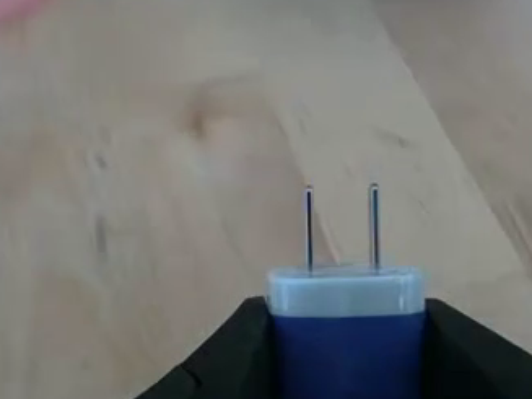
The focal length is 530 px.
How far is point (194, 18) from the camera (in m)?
0.194
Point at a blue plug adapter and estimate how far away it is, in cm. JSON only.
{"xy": [348, 365], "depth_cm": 8.9}
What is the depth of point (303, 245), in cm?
14.4
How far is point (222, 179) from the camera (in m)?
0.157
